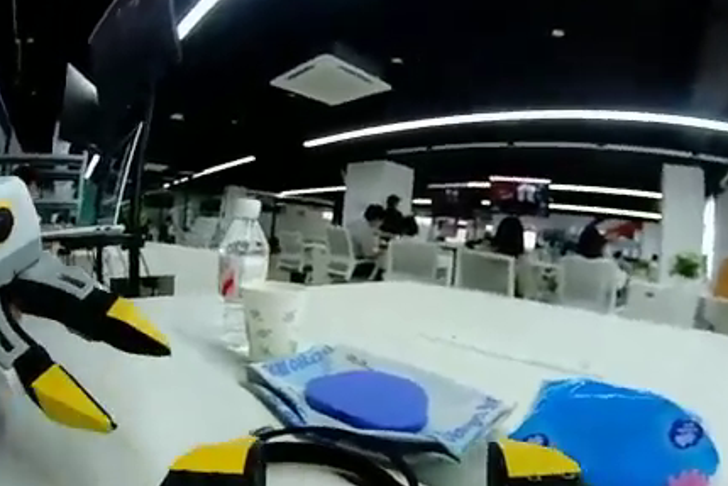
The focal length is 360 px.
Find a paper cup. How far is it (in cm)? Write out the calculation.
Location: (271, 303)
Endpoints: (246, 320), (300, 320)
Apparent span = 300 - 246 = 54 px
Physical span ≈ 5.7 cm
Depth = focal length · physical span / apparent span = 360 · 5.7 / 54 = 38.0 cm
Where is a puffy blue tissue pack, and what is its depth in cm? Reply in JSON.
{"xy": [632, 439], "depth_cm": 13.5}
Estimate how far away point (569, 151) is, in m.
4.247
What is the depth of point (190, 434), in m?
0.215
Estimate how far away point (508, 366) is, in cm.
42.0
